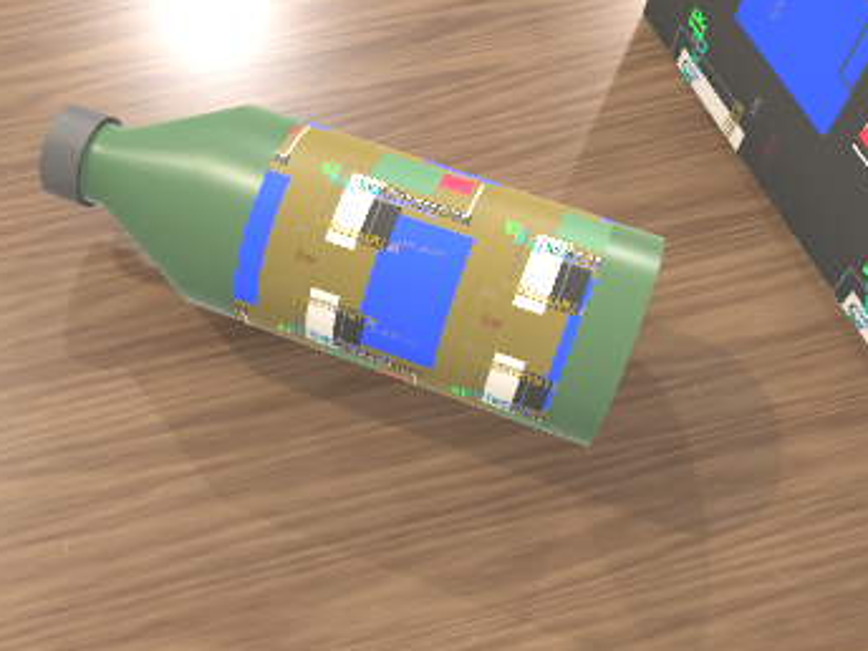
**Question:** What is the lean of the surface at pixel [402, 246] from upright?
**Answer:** 69°.

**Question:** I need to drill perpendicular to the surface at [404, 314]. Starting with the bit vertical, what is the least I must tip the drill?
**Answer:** 53°.

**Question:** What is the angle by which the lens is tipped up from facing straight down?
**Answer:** 28°.

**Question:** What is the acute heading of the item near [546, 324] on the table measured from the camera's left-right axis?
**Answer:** 20°.

